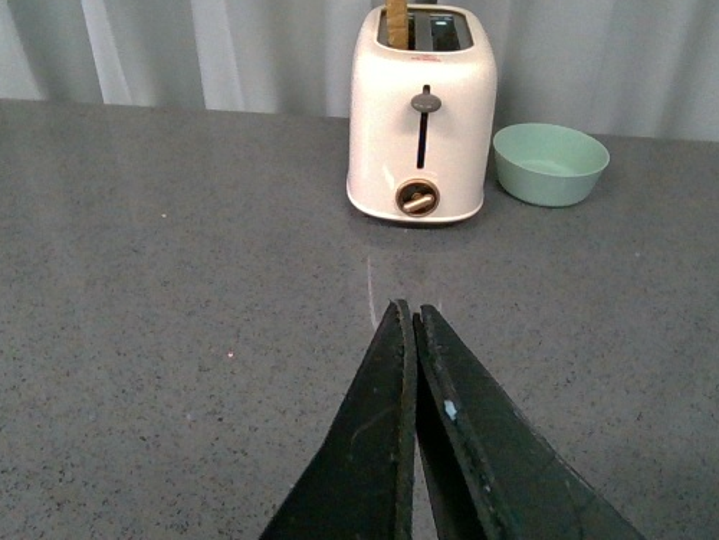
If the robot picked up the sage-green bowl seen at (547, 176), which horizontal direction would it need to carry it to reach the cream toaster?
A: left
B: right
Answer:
A
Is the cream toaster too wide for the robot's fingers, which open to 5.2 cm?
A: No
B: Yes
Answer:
B
